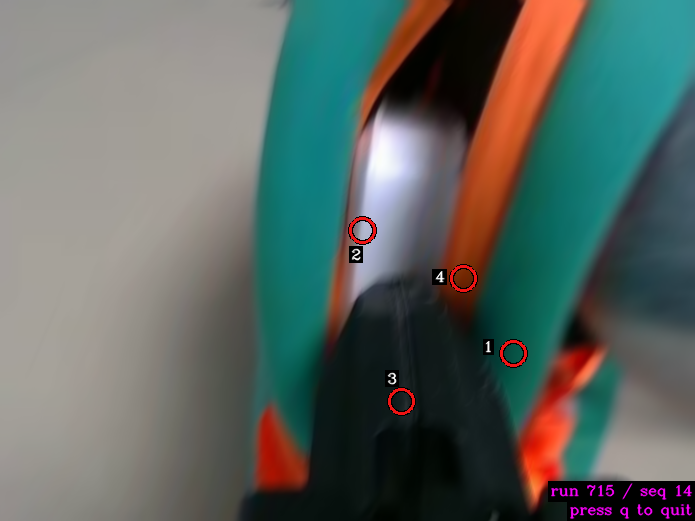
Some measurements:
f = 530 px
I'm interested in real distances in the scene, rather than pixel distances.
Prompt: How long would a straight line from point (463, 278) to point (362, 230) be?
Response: That's roughly 1.0 in.

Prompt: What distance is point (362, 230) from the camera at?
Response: Depth: 4.6 in.

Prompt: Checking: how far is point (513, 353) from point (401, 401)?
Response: The distance is about 1.3 in.

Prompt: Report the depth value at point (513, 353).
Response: Looks like 4.0 in.

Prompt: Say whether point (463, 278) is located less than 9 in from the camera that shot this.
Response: Yep.

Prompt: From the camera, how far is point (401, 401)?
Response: Roughly 3.1 in.

